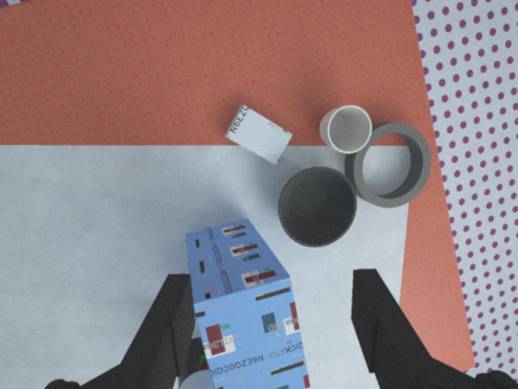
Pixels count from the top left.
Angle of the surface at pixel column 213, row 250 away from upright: 0 deg
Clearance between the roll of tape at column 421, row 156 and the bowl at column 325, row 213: 1.1cm
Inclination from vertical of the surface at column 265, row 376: 90 deg
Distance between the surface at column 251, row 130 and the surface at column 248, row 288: 18.7cm
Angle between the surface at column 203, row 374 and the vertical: 1 deg
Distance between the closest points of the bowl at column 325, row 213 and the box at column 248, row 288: 2.8cm
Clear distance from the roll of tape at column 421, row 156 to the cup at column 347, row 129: 0.7cm
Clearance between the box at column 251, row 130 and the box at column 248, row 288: 6.8cm
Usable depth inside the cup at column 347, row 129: 4.2cm
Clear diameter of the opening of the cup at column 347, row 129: 4.5cm
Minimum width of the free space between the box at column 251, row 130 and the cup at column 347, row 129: 3.0cm
